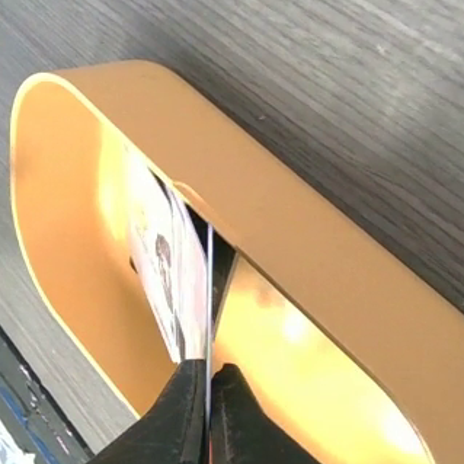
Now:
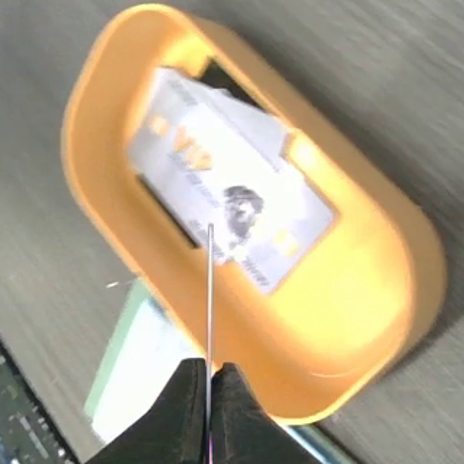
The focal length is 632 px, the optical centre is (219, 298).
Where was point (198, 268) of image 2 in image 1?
hidden
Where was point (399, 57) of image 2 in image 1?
[392, 74]
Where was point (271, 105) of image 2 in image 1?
[201, 205]
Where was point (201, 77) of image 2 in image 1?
hidden
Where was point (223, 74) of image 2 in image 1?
hidden
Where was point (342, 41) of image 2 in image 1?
[309, 58]
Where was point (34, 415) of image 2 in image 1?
out of view
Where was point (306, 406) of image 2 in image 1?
out of view
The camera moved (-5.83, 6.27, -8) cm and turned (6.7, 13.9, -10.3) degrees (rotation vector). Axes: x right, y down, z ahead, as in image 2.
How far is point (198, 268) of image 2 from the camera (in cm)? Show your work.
Match in image 1: hidden, so can't triangulate
Depth by eye ≈ 30.8 cm
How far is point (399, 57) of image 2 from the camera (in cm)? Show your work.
Match in image 1: (392, 74)
Lens distortion: small
Without the rotation = (392, 74) rotated by (-6.7, -13.9, 10.3) degrees = (260, 180)
Shift in x = 260 - 399 = -139 px
Pixels from centre = 260 - 219 = 41 px
Depth = (focal length * move right - pixels from centre * move ahead) / shift = (632 * (-5.83) - 41 * (-8)) / (-139) = (-3684.56 - (-328)) / (-139) = -3356.56 / (-139) = 24.1 cm
